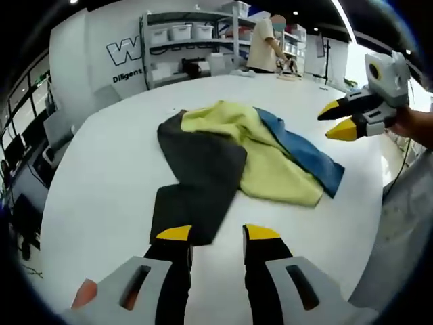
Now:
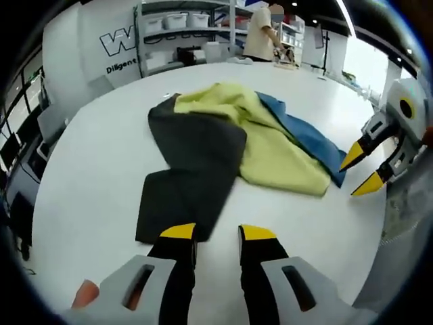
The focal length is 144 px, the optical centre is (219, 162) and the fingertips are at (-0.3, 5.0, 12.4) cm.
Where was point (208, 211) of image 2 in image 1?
[212, 221]
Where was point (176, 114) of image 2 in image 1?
[183, 132]
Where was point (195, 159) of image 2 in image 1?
[201, 175]
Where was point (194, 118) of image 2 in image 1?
[200, 138]
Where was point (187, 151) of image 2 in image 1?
[194, 167]
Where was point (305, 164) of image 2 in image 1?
[299, 178]
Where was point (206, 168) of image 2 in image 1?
[211, 183]
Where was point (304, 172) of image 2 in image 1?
[298, 185]
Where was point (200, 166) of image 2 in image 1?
[206, 181]
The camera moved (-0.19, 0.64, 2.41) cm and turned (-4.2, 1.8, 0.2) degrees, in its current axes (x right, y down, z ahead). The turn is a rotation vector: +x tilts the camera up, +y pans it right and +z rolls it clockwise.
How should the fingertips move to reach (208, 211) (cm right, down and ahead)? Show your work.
Same point in image 1: (212, 221)
Lens distortion: small
With the camera's turn undone = (212, 221) rotated by (4.2, -1.8, -0.2) degrees = (208, 209)
Shift in y = 209 - 211 = -2 px, too small to triangulate
Depth: about 13.3 cm
Right of the camera: about -1.1 cm
Down from the camera: about 4.7 cm
From the fingertips = (right, down, depth) - fingertips = (-1.1, 4.7, 13.3) - (-0.3, 5.0, 12.4) = (-0.8, -0.3, 0.9) cm
Is that point where the fingertips would close? maybe
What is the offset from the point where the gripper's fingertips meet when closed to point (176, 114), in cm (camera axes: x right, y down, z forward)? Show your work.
Same point in image 1: (183, 132)
Lens distortion: small
With the camera's turn undone = (183, 132) rotated by (4.2, -1.8, -0.2) degrees = (177, 121)
Shift in y = 121 - 114 = 7 px, too small to triangulate
Depth: about 22.5 cm
Right of the camera: about -7.3 cm
Down from the camera: about -8.1 cm
From the fingertips = (right, down, depth) - fingertips = (-7.3, -8.1, 22.5) - (-0.3, 5.0, 12.4) = (-7.0, -13.1, 10.1) cm
Is that point where the fingertips would close? no
